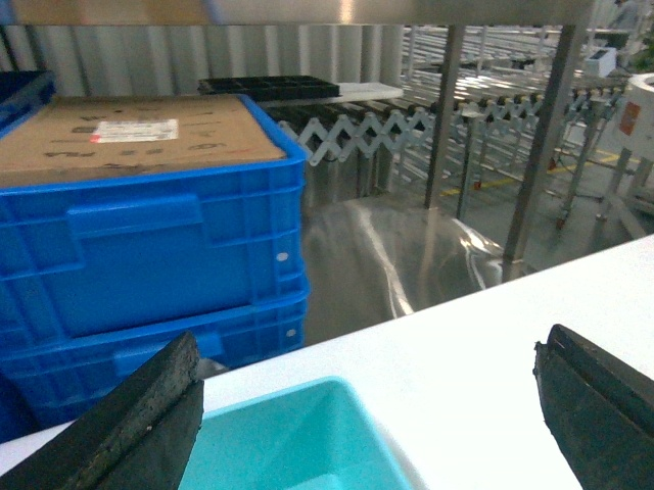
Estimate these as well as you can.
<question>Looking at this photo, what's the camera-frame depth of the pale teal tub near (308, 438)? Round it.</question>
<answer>30cm, roughly.</answer>
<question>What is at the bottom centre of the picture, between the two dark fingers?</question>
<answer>It is an open teal plastic container.</answer>
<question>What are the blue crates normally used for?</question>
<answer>Storing and carrying goods</answer>
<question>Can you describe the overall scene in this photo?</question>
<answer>The photo shows an indoor workspace with a white surface in front, where an open container sits between two dark gripper fingers. Stacked plastic crates stand on the left, and metal posts and a conveyor-like structure stretch into the background.</answer>
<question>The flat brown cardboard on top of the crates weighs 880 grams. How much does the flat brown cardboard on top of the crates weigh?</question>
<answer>880 grams</answer>
